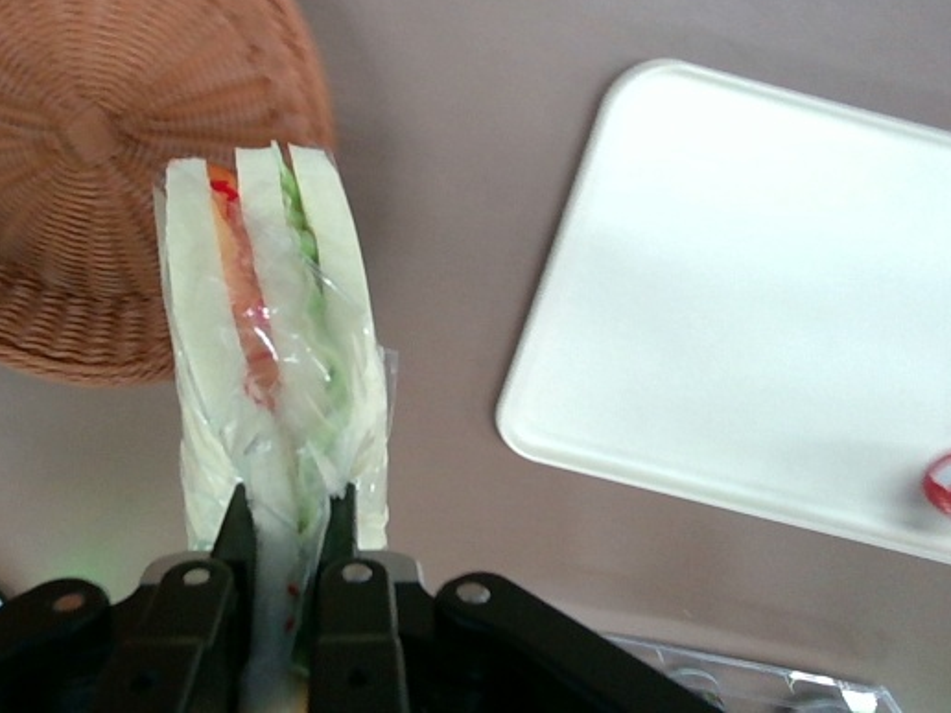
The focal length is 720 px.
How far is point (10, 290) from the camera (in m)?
0.45
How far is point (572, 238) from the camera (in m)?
0.43
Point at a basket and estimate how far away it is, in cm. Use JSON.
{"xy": [8, 105], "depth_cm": 42.4}
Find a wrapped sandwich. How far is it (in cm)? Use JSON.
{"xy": [270, 327], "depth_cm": 15.1}
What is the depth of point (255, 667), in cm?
12.4
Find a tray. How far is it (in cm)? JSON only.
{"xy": [745, 308], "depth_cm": 44.3}
